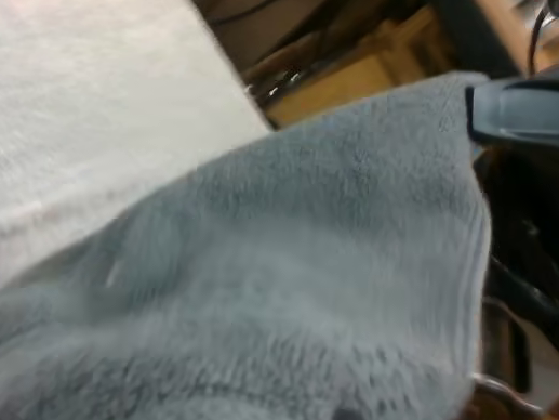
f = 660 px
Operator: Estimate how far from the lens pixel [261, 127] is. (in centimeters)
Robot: 54.8 cm
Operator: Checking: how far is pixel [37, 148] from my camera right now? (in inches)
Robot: 15.1 in
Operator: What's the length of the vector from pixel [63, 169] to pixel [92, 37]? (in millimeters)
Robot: 113 mm
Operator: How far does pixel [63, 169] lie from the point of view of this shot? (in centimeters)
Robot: 39.1 cm
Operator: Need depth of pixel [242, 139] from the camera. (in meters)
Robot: 0.525 m
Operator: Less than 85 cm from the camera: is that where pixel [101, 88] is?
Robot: yes
